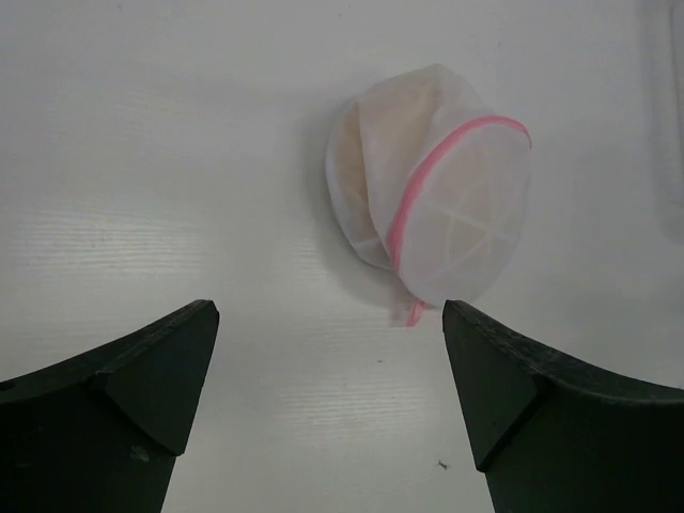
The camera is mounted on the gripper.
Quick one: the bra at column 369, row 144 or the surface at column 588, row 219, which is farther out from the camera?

the surface at column 588, row 219

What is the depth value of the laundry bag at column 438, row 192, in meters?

0.285 m

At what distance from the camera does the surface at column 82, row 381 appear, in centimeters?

7.8 cm

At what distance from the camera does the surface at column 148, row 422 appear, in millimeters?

99 mm

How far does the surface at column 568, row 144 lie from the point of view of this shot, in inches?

18.4 in

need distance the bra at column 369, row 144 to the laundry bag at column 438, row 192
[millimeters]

63 mm

